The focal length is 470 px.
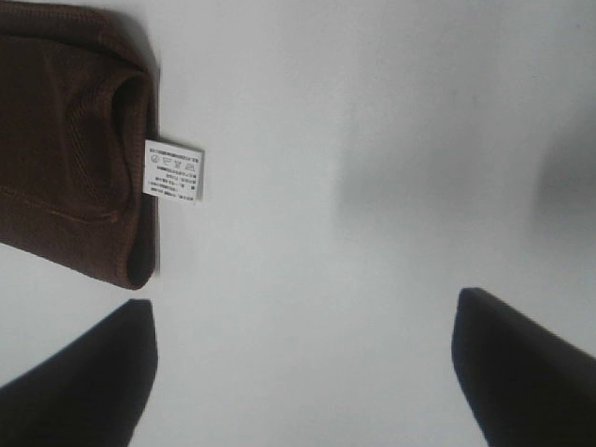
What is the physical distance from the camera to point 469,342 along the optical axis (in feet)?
0.365

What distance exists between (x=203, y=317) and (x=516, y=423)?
167 millimetres

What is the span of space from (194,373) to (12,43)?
0.181 metres

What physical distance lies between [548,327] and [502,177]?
0.182 feet

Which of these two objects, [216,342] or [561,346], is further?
[216,342]

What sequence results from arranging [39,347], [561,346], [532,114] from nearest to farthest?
[561,346]
[532,114]
[39,347]

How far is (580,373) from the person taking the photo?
8.0 cm

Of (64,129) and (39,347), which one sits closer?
(64,129)

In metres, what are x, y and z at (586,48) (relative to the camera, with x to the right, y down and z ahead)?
(0.084, -0.051, 0.137)

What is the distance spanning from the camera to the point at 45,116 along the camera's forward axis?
21.9 cm

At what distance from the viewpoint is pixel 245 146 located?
196 mm

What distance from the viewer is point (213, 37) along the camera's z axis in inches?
7.37

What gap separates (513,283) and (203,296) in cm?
13.8

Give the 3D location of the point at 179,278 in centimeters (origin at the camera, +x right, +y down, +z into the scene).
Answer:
(-5.8, 2.7, 23.4)

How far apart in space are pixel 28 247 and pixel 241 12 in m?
0.174

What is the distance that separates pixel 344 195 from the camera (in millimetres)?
184

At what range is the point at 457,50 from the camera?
5.98 inches

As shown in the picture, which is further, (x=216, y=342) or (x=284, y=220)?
(x=216, y=342)

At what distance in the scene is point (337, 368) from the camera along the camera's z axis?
20.9cm

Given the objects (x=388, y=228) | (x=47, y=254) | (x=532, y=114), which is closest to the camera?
(x=532, y=114)

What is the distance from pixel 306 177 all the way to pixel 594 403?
0.132 metres

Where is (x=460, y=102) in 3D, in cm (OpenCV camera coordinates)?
(5.4, -4.0, 15.6)

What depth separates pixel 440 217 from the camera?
0.170 meters
